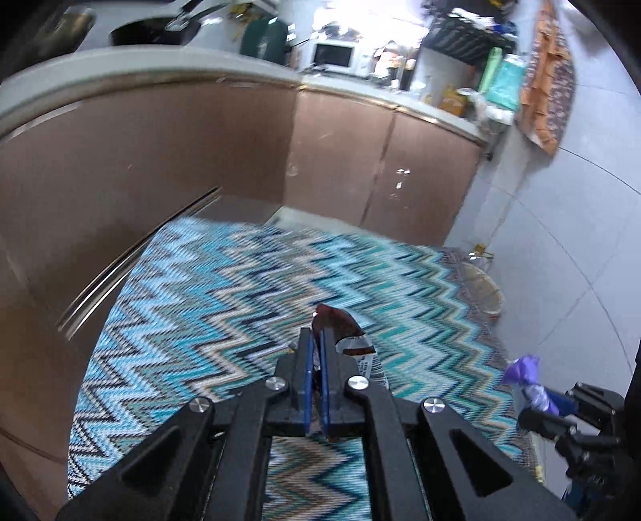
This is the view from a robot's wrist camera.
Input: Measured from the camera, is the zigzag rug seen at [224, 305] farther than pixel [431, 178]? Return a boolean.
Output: False
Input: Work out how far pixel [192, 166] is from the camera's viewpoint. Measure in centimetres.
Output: 49.2 centimetres.
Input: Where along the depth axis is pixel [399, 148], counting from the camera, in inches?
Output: 38.2 inches.
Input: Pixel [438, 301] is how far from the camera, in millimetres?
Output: 369 millimetres.
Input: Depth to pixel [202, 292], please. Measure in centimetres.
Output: 29.6 centimetres.
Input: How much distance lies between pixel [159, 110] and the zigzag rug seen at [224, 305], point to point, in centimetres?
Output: 38.4 centimetres.
